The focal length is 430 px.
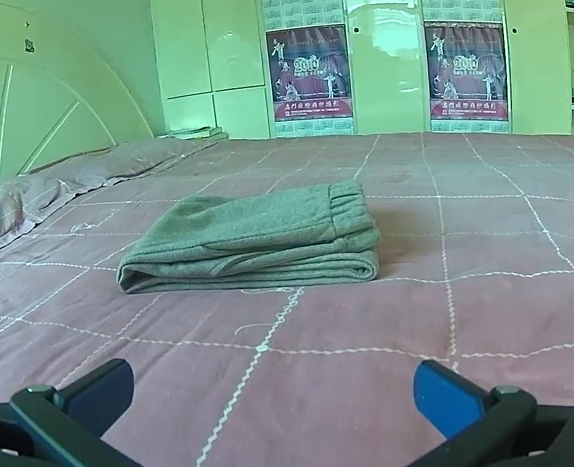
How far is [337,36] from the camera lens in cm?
185.1

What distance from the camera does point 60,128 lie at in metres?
1.387

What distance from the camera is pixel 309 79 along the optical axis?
195.3 centimetres

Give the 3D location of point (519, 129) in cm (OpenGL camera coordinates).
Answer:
(108.5, 50.1, -179.7)

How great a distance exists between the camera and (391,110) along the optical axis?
1921 millimetres

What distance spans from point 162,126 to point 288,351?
2059 mm

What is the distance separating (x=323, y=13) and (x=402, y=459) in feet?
6.490

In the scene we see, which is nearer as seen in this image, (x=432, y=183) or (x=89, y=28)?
(x=432, y=183)

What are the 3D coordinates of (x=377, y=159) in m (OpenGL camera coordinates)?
(0.220, 0.182, -1.040)

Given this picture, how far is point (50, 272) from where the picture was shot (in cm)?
54.0

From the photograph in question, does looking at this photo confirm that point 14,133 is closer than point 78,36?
Yes

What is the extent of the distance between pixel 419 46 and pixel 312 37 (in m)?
0.493

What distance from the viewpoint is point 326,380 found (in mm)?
280

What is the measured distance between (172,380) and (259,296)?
0.468 ft

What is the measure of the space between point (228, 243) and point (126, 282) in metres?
0.127

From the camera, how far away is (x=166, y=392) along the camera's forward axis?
0.283m

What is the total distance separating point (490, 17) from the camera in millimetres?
1651

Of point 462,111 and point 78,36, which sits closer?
point 78,36

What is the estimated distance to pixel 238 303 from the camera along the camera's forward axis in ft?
1.340

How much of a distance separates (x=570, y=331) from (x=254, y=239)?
0.317 meters

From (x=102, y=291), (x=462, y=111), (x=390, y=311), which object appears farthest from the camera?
(x=462, y=111)

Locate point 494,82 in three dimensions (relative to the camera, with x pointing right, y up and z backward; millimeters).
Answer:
(945, 701, -1754)

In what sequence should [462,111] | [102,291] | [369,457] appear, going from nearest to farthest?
[369,457]
[102,291]
[462,111]
